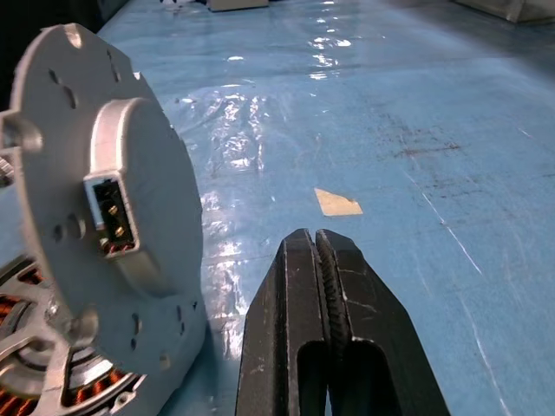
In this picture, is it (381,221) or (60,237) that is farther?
(381,221)

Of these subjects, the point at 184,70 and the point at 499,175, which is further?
the point at 184,70

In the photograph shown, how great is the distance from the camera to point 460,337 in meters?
0.150

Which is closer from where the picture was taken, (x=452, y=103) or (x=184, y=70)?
(x=452, y=103)

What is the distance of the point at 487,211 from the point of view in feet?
0.680

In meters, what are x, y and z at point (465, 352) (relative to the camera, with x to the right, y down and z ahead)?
(0.082, 0.061, 0.145)

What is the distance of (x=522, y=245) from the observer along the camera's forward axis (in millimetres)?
186

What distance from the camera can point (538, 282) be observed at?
169mm

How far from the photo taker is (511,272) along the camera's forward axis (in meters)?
0.174

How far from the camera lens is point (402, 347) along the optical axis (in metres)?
0.059

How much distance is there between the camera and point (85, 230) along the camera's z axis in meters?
0.072

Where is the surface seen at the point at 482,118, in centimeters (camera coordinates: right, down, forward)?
(18.1, -8.0, 29.6)

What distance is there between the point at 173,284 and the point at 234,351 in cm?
7.3

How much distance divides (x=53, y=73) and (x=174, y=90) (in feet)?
1.029

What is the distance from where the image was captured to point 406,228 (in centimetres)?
20.1

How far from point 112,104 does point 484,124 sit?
0.302m

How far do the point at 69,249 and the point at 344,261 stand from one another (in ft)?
0.187

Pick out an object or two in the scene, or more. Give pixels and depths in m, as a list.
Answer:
- small pale scrap (337,202): 0.221 m
